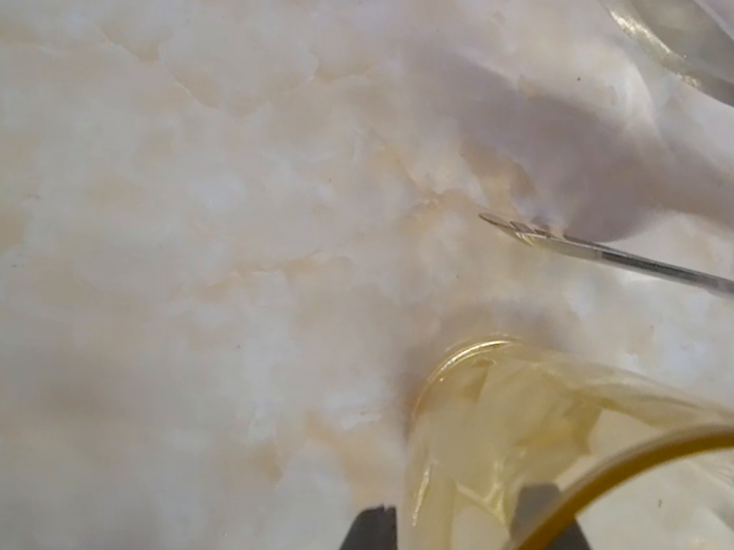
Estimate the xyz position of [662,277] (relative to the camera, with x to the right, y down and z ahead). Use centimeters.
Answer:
(10.2, 0.0, 21.6)

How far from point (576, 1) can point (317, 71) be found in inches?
3.62

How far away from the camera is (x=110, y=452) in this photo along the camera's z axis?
0.217 m

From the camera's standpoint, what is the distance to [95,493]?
0.714ft

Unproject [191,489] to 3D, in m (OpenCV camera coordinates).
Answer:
(-0.051, 0.059, 0.218)

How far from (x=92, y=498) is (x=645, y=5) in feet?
0.757

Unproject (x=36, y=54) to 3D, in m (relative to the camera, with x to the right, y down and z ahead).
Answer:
(-0.100, -0.065, 0.208)

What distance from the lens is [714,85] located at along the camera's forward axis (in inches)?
8.28

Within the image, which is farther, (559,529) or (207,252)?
(207,252)

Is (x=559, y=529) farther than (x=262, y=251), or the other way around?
(x=262, y=251)

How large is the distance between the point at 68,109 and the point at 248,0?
0.063m

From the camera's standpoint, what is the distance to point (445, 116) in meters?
0.212

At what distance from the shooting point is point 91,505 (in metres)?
0.218

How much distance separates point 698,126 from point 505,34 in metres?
0.075

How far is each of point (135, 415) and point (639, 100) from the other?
18.8cm

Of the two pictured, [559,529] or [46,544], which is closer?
[559,529]

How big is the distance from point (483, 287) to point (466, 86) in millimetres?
63

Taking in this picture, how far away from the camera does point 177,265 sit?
0.213 m

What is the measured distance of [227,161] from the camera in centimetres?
21.2

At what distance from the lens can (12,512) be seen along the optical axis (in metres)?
0.217

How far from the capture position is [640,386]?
21.4cm
